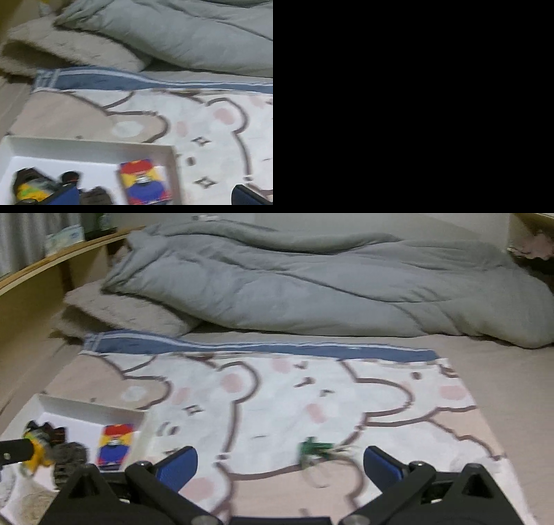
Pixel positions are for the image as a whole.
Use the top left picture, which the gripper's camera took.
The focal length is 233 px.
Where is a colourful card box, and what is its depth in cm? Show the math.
Pixel: (145, 187)
Endpoints: (124, 190), (162, 177)
Span in pixels = sqrt((162 - 124)**2 + (190 - 177)**2) = 40 px
True span ~ 6.6 cm
Depth = focal length * true span / span in pixels = 233 * 6.6 / 40 = 38.4 cm
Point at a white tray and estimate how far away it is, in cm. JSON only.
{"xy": [94, 147], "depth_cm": 39.5}
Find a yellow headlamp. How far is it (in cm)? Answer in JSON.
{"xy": [32, 190], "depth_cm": 28.5}
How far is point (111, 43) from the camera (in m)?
0.630
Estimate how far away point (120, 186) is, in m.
0.377
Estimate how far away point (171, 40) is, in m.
0.655
